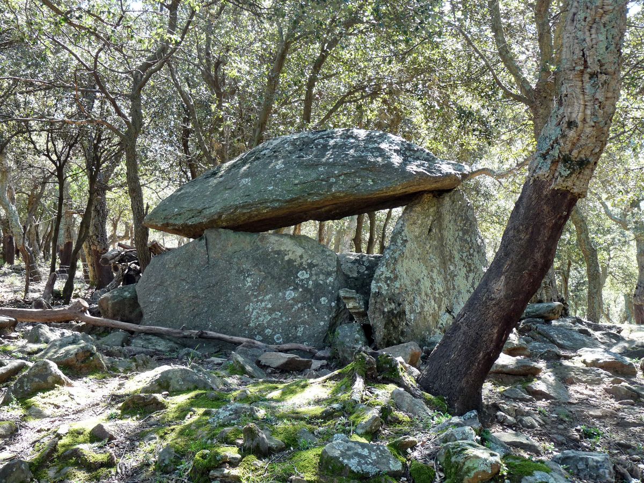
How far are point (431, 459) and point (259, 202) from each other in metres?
5.73

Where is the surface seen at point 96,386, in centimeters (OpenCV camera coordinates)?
(-219, 141, 503)

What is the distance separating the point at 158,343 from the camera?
299 inches

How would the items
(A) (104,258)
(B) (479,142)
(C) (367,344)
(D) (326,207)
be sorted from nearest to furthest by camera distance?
(C) (367,344), (D) (326,207), (A) (104,258), (B) (479,142)

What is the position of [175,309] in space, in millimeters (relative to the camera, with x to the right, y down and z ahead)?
(-2407, 1122, 8461)

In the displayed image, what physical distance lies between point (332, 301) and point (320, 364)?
1670 millimetres

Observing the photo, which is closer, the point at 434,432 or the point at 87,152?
the point at 434,432

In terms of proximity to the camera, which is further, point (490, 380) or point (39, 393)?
point (490, 380)

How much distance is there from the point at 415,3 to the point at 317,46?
378 centimetres

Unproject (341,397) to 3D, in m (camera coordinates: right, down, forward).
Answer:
(0.16, 1.27, 4.20)

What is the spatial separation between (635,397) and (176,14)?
35.1 ft

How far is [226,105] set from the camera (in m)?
11.0

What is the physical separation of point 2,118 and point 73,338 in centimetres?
722

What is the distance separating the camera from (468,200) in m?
9.20

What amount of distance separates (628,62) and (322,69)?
285 inches

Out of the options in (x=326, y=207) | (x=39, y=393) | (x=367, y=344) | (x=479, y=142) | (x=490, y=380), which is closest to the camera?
(x=39, y=393)

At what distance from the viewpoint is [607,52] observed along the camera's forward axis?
4164mm

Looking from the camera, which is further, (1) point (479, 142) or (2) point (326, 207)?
(1) point (479, 142)

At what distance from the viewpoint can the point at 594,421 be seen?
4.72 metres

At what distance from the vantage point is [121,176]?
18.3 metres

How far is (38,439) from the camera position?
368cm

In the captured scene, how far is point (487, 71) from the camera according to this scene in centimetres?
1161

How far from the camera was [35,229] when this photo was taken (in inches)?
1017
